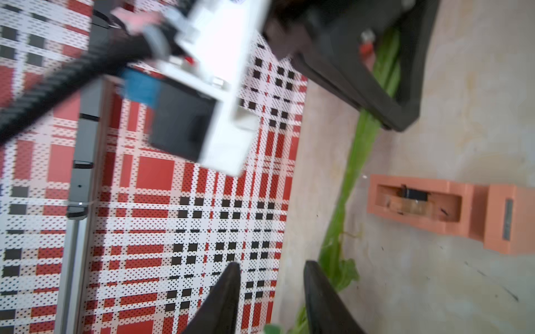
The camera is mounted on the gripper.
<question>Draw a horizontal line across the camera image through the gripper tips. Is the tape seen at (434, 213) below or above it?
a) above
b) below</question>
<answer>a</answer>
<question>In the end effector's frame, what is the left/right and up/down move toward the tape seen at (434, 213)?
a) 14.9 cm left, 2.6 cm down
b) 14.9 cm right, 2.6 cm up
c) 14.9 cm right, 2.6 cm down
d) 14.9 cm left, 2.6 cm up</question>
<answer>c</answer>
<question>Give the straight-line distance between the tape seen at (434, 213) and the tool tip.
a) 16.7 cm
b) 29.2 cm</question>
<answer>a</answer>
